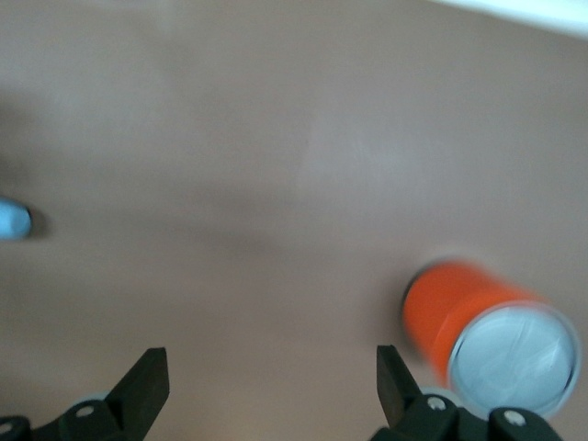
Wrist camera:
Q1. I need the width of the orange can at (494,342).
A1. roughly 0.172 m

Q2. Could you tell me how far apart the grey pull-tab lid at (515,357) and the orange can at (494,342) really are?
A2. roughly 0.036 m

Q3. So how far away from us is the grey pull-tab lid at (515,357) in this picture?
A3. roughly 0.464 m

